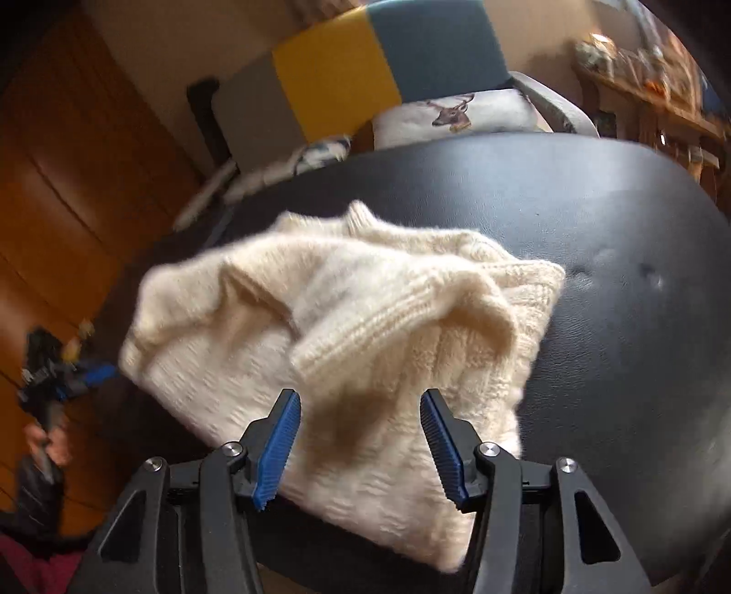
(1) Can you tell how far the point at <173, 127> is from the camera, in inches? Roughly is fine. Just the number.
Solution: 43
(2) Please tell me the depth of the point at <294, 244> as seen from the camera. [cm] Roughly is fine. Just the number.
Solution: 22
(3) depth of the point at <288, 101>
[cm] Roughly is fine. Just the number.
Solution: 79
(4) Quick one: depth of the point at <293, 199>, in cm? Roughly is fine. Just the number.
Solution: 45
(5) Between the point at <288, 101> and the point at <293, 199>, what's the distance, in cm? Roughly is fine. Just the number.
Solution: 71
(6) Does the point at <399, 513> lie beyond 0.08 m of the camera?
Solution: yes
